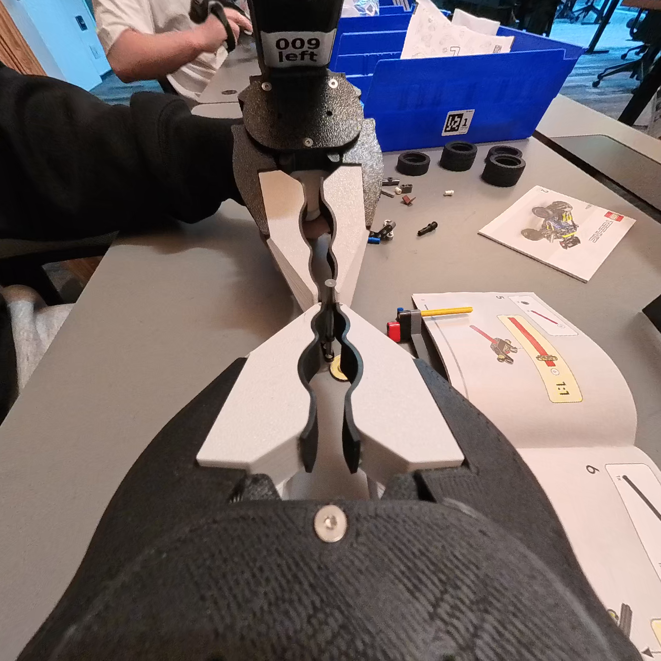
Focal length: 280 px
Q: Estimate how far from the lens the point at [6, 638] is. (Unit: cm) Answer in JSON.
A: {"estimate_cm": 11.9}
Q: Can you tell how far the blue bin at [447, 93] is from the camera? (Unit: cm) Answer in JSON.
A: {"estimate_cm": 36.5}
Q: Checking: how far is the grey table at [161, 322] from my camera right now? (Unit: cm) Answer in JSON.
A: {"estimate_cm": 22.4}
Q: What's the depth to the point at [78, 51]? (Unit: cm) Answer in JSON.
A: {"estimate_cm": 312.7}
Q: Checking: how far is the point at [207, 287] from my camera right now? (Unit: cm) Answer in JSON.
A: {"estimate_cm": 24.8}
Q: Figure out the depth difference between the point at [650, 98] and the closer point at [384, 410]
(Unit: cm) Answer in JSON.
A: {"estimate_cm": 146.0}
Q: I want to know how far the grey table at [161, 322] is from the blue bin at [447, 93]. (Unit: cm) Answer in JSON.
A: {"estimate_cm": 44.4}
